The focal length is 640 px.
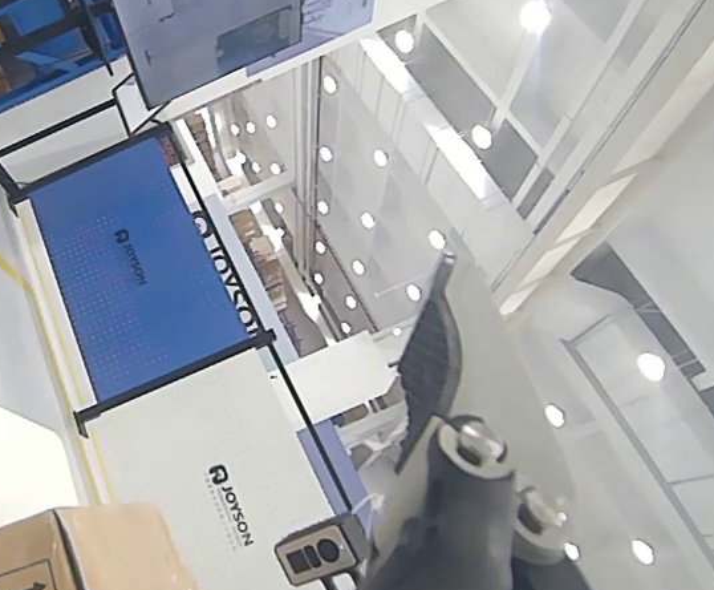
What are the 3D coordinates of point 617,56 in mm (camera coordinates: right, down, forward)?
(1772, -1663, 5017)

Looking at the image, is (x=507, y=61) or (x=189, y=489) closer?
(x=189, y=489)

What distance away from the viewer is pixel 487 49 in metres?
5.580

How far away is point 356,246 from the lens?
22.435 ft

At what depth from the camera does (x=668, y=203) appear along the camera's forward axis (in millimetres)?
6002

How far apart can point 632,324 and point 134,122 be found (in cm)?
505.5

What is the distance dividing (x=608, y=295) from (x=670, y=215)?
3.665 feet

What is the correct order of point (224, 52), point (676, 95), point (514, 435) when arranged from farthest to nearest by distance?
point (676, 95) → point (224, 52) → point (514, 435)

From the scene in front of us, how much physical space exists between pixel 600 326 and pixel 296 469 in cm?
465.6

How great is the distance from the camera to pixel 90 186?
360.5cm

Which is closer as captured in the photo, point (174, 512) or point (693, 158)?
point (174, 512)

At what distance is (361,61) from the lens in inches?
237.00

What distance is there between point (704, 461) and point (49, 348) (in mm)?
5652

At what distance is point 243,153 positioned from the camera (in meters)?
6.175

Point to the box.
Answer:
(104, 574)

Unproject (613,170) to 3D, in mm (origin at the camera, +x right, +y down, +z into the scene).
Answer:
(1854, -940, 5469)

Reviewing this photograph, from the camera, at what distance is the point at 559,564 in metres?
0.094

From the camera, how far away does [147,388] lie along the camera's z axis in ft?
10.649
